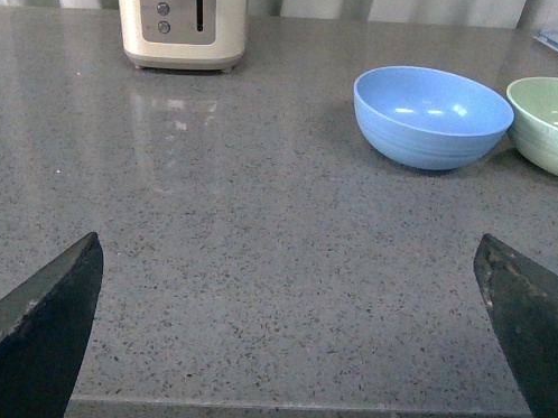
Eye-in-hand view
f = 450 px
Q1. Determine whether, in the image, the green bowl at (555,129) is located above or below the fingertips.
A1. Above.

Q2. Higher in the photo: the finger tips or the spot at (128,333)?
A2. The finger tips.

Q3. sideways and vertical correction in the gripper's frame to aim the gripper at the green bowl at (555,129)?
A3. Right 23.9 cm, down 8.8 cm.

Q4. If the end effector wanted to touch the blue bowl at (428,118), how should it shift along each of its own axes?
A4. Right 17.5 cm, down 11.9 cm, forward 32.3 cm.

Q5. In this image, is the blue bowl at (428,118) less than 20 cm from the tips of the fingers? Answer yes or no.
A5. No.

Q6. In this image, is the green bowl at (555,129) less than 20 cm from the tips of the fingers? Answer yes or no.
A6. No.

